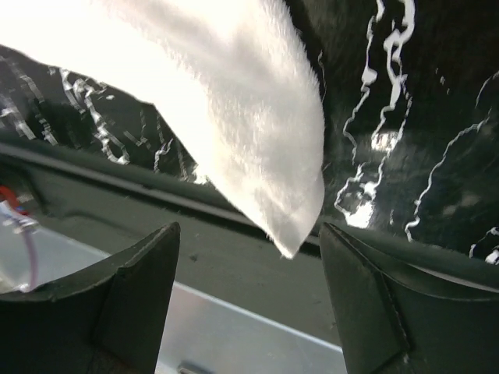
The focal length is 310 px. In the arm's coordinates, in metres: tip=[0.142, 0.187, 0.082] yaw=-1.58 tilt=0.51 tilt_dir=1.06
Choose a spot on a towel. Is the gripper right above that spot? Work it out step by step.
Towel: at (222, 66)
Where the gripper would land: (267, 203)
Offset right in the picture ≈ -0.044 m
Offset up in the picture ≈ 0.060 m
Picture right, in the arm's axes = (cos(yaw), sin(yaw)) = (cos(-1.58), sin(-1.58)) = (-0.009, -1.000)
Picture up, in the arm's axes = (-sin(yaw), cos(yaw)) = (1.000, -0.009)
Move = offset right × picture right + offset up × picture up = -0.044 × (-0.009, -1.000) + 0.060 × (1.000, -0.009) = (0.060, 0.043) m
Goal = tip + move = (0.142, 0.187) + (0.060, 0.043) = (0.202, 0.230) m
Length of the move = √(0.060² + 0.043²) = 0.074 m
Lined up (within 0.02 m)? 0.074 ≥ 0.02, so no
